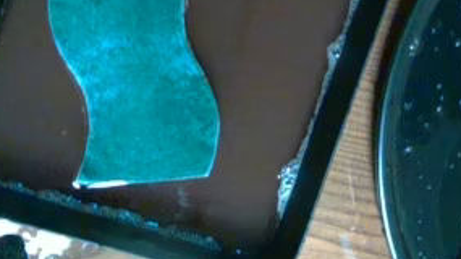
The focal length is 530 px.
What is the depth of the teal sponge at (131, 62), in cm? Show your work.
Real size ≈ 6.5 cm
Opposite edges: (70, 72), (193, 54)
Size in pixels = sqrt((193 - 70)^2 + (72 - 54)^2) = 124 px
Distance = focal length * real size / size in pixels = 530 * 6.5 / 124 = 27.8 cm
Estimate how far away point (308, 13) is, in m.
0.294
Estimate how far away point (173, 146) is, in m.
0.285
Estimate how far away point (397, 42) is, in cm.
30.1
